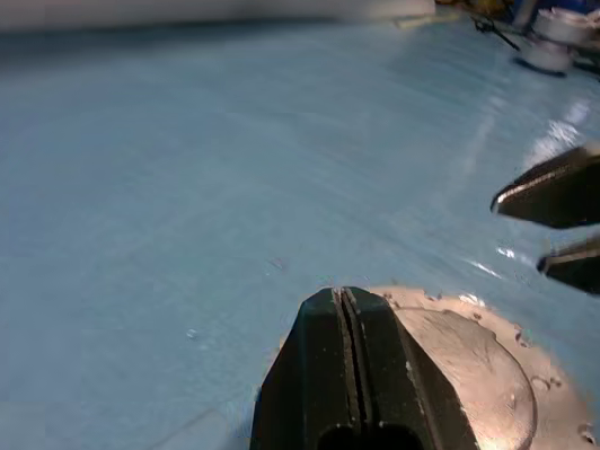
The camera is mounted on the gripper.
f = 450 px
From this vantage point, how far off is pixel (349,381)?
Answer:
6.6 cm
What's the z-distance of pixel (316,130) from the camera?
Answer:
37.5 cm
What's the depth to pixel (390,20)?
Answer:
84.2 cm
Work out how far pixel (316,130) is from pixel (559,428).
Answer:
30.1 cm
what is distance of pixel (559,428) to the camera
Answer:
10.8 cm
Which has the larger depth value, pixel (230,114) or pixel (124,263)?
Answer:
pixel (230,114)
So how far away from us is pixel (186,321) in this picture?
Answer:
19.0 cm
Measure how far pixel (186,321) and pixel (230,114) are from each other.
Answer:
22.3 cm
